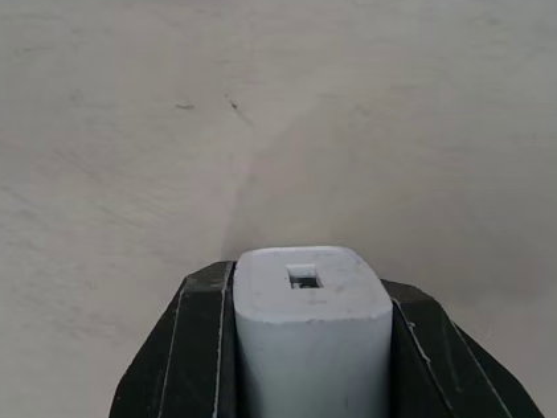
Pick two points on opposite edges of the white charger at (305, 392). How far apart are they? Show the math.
Real size ≈ 2.0 cm
Endpoints: (244, 394), (386, 391)
Apparent size = √((386 − 244)² + (394 − 391)²) = 142 px
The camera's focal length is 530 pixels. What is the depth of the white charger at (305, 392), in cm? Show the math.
Depth = focal length × real size / apparent size = 530 × 2.0 / 142 = 7.5 cm
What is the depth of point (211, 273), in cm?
8.5
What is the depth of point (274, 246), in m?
0.10
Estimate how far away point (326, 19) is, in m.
0.09
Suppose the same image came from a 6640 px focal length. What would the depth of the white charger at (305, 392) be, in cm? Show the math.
Depth = focal length × real size / apparent size = 6640 × 2.0 / 142 = 93.5 cm
